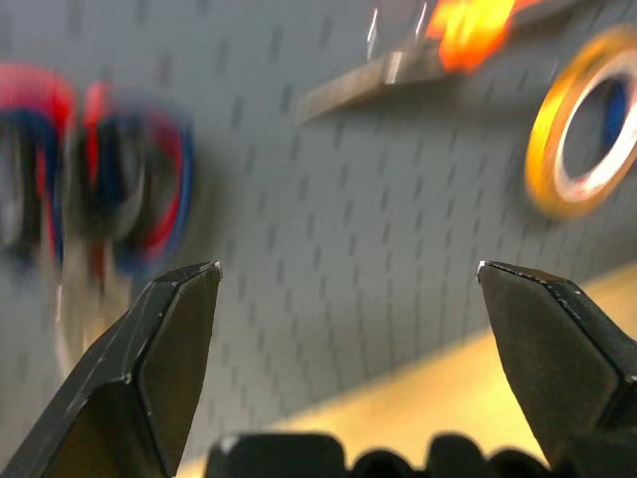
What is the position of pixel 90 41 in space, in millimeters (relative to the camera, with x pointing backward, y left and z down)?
(-144, 85, -75)

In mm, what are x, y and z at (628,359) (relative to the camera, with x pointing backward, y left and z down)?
(-63, -50, 19)

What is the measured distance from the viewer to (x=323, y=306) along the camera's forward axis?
0.26 meters

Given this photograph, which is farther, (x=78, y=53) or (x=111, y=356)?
(x=78, y=53)

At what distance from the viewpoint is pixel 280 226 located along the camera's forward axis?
214 mm

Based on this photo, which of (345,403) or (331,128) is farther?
(345,403)

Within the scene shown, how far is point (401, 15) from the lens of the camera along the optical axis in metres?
0.17

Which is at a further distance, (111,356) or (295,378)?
(295,378)

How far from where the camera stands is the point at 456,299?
0.31 m

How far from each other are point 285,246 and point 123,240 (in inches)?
3.43

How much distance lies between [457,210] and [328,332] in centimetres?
12.0

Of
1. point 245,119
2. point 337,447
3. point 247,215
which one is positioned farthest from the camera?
point 247,215

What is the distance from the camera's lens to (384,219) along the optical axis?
237 millimetres

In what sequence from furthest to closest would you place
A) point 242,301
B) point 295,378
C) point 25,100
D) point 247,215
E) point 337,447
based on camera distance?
1. point 295,378
2. point 242,301
3. point 247,215
4. point 25,100
5. point 337,447

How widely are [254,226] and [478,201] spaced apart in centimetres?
14.8

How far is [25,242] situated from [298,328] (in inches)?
6.36

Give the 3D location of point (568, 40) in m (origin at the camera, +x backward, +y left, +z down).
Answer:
(-0.214, -0.138, -0.112)

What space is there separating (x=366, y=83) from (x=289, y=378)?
0.685 ft

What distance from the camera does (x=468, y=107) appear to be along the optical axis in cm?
21.5

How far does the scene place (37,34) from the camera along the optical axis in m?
0.14

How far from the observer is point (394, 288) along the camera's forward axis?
0.898 ft

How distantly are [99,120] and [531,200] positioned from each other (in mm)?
268

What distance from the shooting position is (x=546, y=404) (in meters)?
0.08
